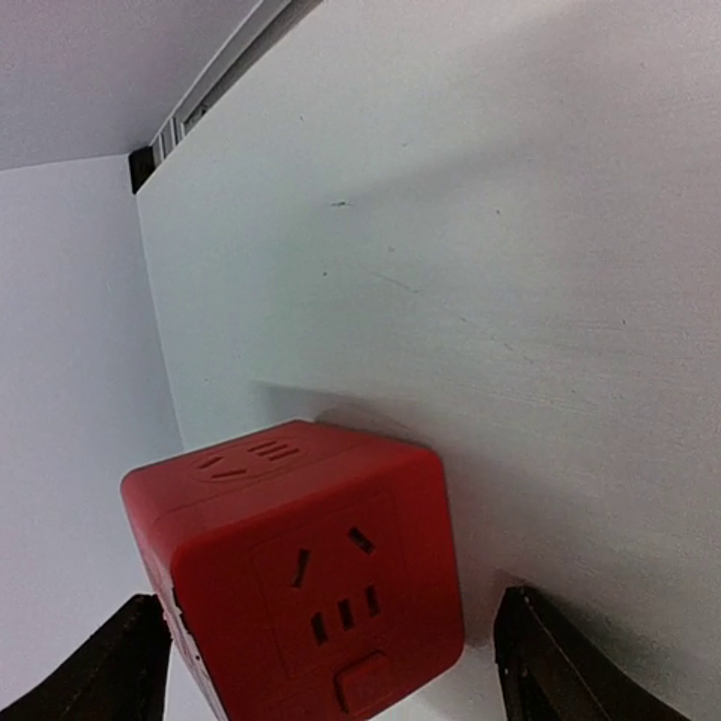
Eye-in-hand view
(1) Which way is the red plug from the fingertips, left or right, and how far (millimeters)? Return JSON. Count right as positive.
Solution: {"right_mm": -6}
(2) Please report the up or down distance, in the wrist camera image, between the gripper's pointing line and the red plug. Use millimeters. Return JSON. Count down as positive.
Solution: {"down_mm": -22}
